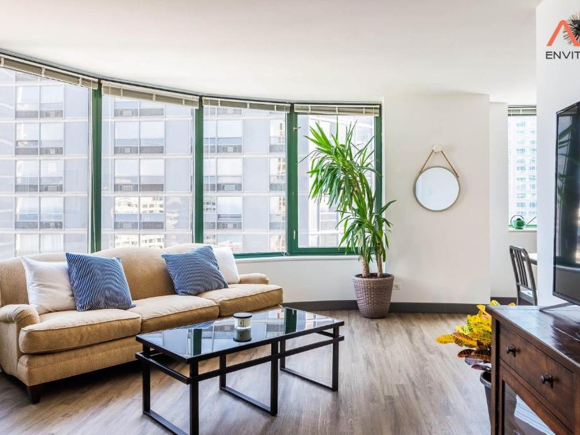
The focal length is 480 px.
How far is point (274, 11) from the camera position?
307cm

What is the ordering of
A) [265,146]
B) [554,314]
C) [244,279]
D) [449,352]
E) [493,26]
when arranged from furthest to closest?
1. [265,146]
2. [244,279]
3. [449,352]
4. [493,26]
5. [554,314]

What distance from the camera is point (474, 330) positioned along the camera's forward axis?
231cm

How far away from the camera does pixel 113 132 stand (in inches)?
185

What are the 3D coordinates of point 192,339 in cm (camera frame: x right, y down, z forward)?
(-56, 70, 275)

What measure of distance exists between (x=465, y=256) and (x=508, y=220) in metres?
0.92

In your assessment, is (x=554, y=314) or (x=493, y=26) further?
(x=493, y=26)

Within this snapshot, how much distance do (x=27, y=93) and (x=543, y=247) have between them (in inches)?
161

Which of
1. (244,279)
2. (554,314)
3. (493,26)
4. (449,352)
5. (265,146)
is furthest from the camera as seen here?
(265,146)

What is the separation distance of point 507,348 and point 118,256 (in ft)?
10.4

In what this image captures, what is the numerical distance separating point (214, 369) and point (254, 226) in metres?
2.22

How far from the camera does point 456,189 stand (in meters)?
5.31

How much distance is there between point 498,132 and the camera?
5744 millimetres

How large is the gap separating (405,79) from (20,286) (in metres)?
3.79

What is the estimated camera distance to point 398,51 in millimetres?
3818

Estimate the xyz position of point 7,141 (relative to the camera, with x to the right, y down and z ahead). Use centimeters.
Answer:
(-227, -61, 389)

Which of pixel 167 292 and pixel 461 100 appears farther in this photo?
pixel 461 100

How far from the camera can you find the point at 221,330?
9.70 feet

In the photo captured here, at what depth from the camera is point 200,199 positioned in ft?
17.1

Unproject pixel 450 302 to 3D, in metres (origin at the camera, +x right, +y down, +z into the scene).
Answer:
(1.82, 0.96, 5.36)

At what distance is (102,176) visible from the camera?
4591mm

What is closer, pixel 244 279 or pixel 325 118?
pixel 244 279

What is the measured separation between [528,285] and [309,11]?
2.83 m
